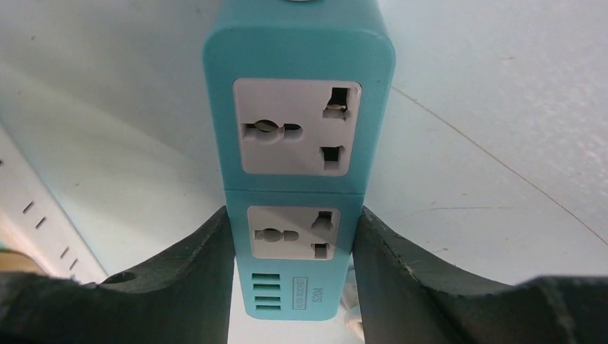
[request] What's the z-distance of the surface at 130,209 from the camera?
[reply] It's about 19.1 cm away.
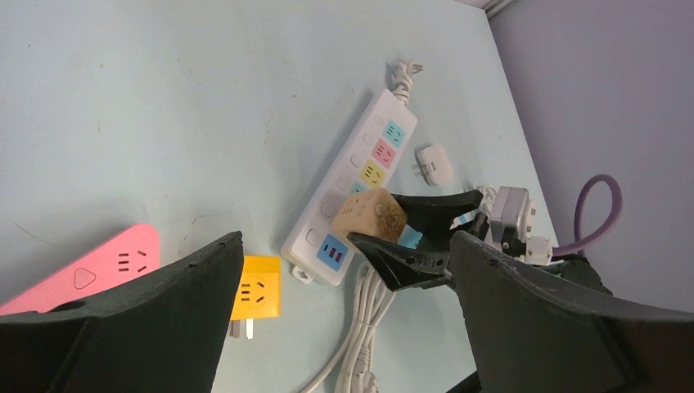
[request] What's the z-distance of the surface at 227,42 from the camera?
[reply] It's about 44.1 cm away.
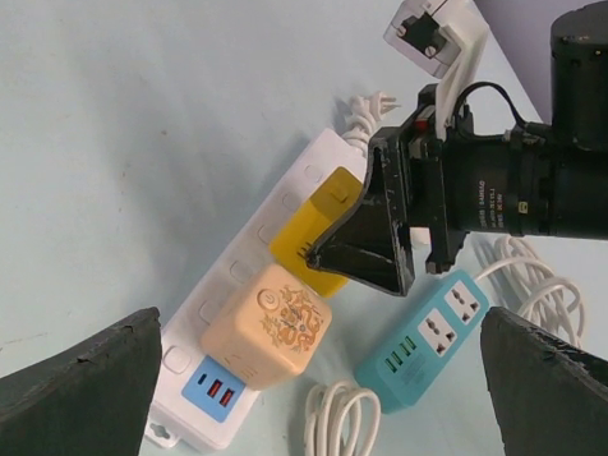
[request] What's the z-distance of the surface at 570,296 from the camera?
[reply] It's about 63.5 cm away.
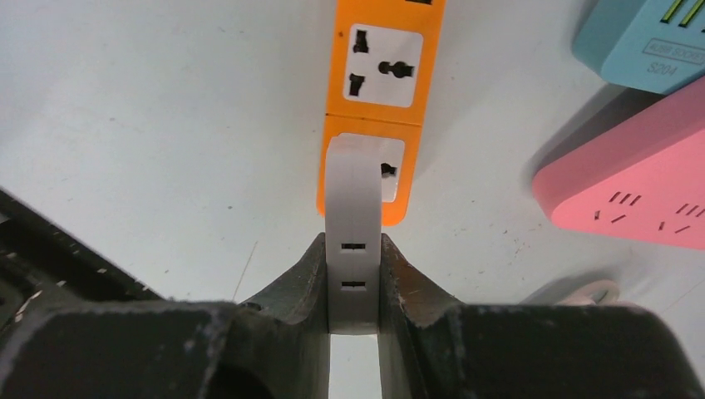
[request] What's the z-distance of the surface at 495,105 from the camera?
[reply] It's about 20.8 cm away.
